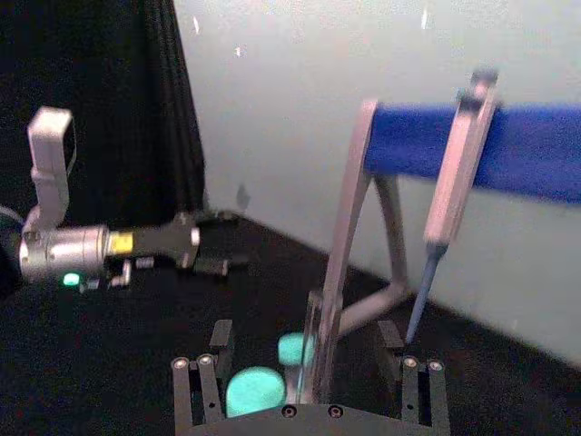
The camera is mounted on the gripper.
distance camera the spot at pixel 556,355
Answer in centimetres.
~38.8 cm
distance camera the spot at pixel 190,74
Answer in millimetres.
~925 mm
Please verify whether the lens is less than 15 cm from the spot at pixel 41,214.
No
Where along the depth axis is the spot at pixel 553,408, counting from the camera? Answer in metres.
~0.324 m
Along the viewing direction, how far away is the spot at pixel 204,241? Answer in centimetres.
~75.2 cm
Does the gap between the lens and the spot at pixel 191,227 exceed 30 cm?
Yes
